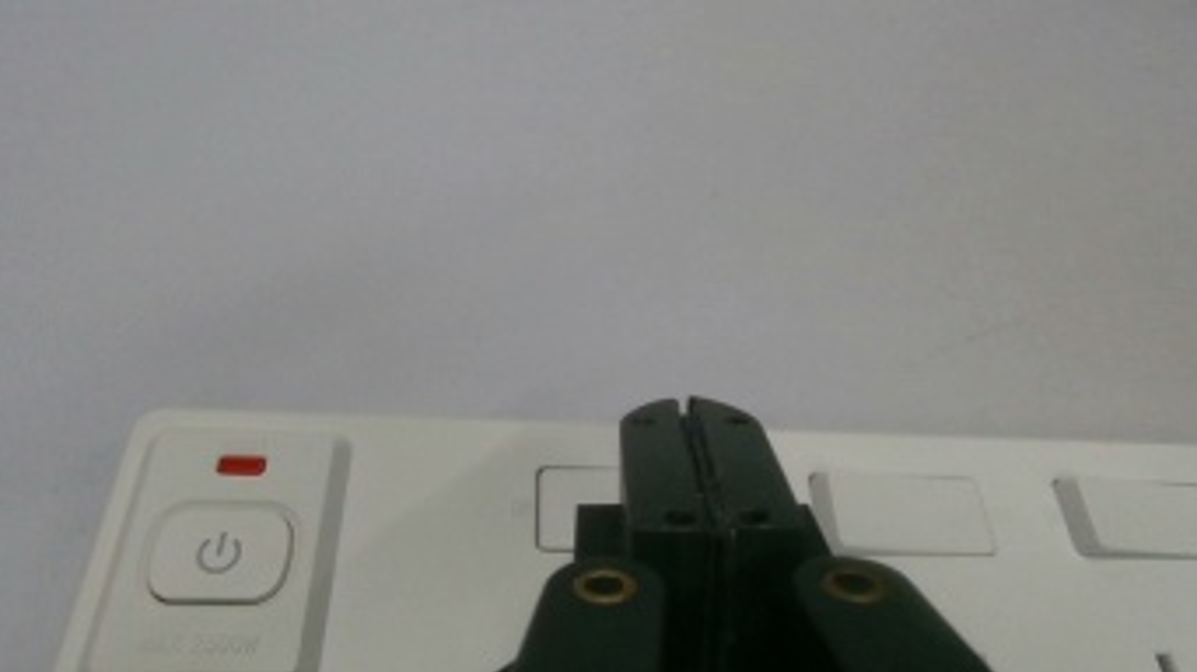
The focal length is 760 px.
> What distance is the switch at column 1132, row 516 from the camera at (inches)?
Depth: 4.9 inches.
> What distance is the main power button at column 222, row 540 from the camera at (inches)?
Depth: 4.1 inches.
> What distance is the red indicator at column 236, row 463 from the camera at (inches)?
Depth: 4.3 inches.
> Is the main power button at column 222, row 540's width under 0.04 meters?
yes
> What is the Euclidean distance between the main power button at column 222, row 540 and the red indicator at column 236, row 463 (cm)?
About 1.2 centimeters.
